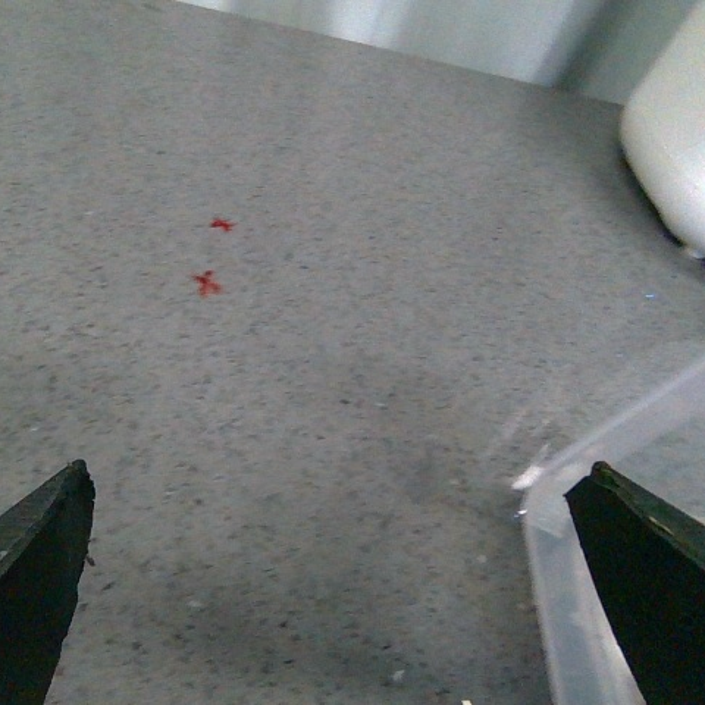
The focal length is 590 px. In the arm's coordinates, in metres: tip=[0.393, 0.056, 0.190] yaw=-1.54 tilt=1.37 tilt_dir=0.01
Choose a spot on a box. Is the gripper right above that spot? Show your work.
Box: pixel (679, 441)
Spot straight below the gripper: (263, 697)
Error right in the image ≈ 0.192 m
Error up in the image ≈ 0.116 m
Image right, in the arm's axes = (cos(yaw), sin(yaw)) = (cos(-1.54), sin(-1.54)) = (0.031, -1.000)
Image up, in the arm's axes = (-sin(yaw), cos(yaw)) = (1.000, 0.031)
Move = error right × image right + error up × image up = 0.192 × (0.031, -1.000) + 0.116 × (1.000, 0.031) = (0.122, -0.188) m
Target = tip + move = (0.393, 0.056) + (0.122, -0.188) = (0.515, -0.132) m
Distance to move = √(0.122² + (-0.188)²) = 0.224 m
Lined up (within 0.02 m)? 0.224 ≥ 0.02, so no
